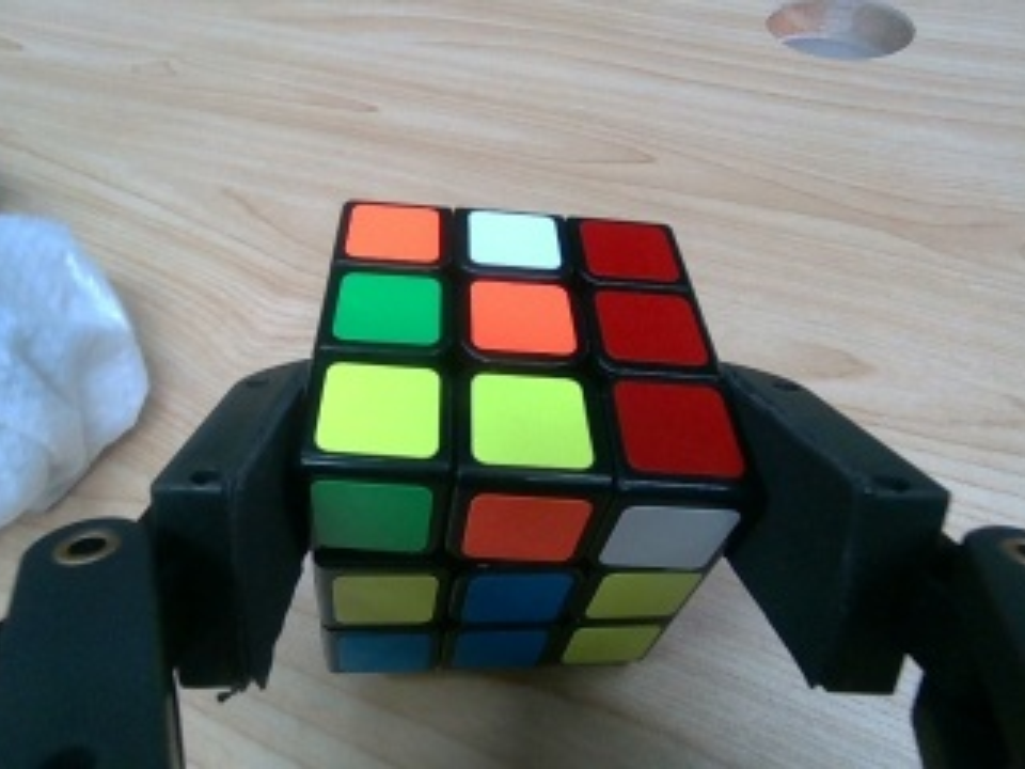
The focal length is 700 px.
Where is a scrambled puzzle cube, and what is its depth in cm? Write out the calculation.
Pixel: (523, 466)
Opposite edges: (305, 437), (738, 437)
Span in the image = 738 - 305 = 433 px
Real span ≈ 5.1 cm
Distance from the camera = focal length × real span / span in the image = 700 × 5.1 / 433 = 8.2 cm
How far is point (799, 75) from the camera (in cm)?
23.8
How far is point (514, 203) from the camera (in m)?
0.209
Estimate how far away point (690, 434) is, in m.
0.083
